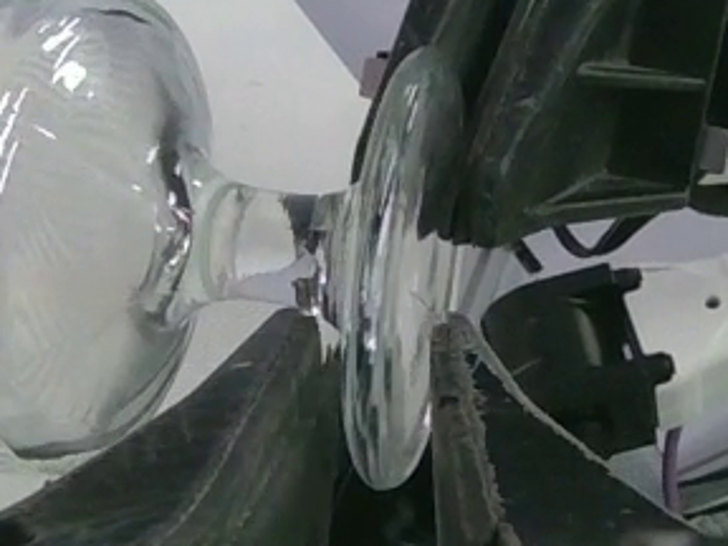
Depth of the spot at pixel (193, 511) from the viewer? 8.1 centimetres
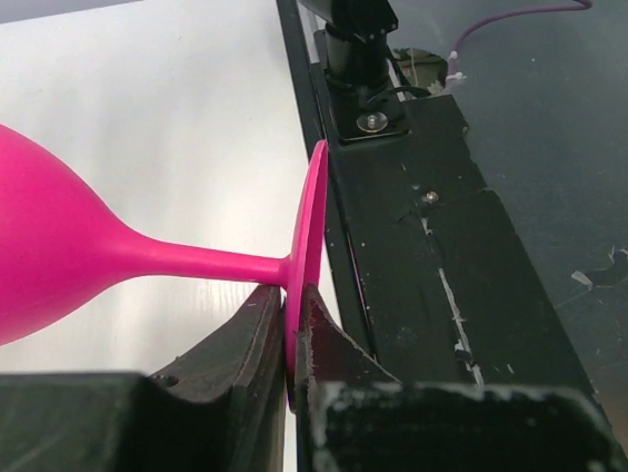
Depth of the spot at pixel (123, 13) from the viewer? 65.8 centimetres
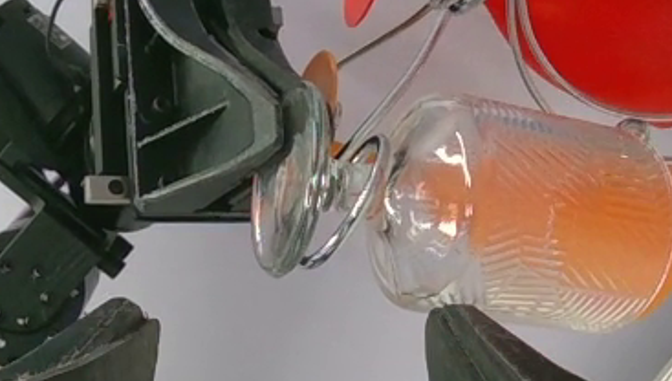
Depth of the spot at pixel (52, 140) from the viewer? 35.6 centimetres
